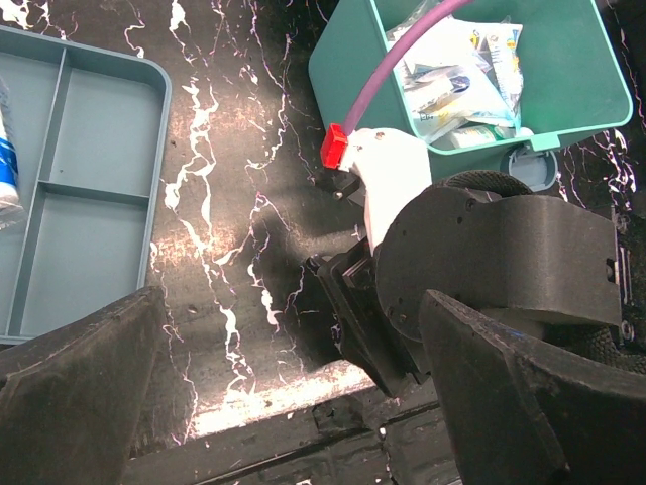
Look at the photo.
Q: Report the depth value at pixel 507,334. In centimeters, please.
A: approx. 10.3 cm
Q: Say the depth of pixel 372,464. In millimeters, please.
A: approx. 358 mm
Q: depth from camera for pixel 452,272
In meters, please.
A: approx. 0.148 m
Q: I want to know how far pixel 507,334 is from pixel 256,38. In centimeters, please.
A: approx. 37.2 cm
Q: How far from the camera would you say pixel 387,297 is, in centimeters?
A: approx. 17.2 cm
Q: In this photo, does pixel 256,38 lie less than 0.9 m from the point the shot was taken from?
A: yep
